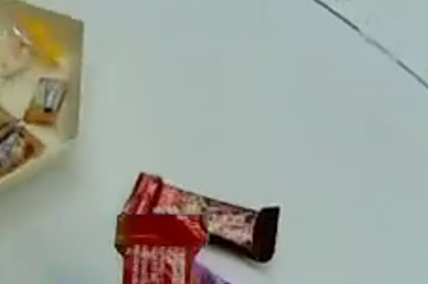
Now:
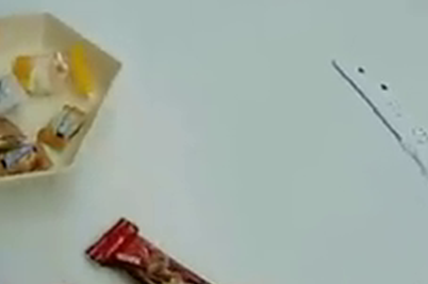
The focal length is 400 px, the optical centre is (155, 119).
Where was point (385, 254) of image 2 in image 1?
[381, 136]
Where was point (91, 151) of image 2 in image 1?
[87, 115]
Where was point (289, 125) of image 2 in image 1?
[256, 39]
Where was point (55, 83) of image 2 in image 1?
[22, 60]
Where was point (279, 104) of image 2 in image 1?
[241, 22]
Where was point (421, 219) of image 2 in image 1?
[400, 97]
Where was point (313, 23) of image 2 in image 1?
out of view
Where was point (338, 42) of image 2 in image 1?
out of view
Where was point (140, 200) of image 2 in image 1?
[150, 148]
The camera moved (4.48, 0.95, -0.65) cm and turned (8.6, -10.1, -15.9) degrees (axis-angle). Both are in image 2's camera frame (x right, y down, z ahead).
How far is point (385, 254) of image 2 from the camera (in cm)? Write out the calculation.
Same point in image 1: (381, 136)
Lens distortion: too large to triangulate
Estimated depth ≈ 25.8 cm
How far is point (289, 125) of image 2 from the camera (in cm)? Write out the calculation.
Same point in image 1: (256, 39)
Lens distortion: too large to triangulate
Estimated depth ≈ 34.8 cm
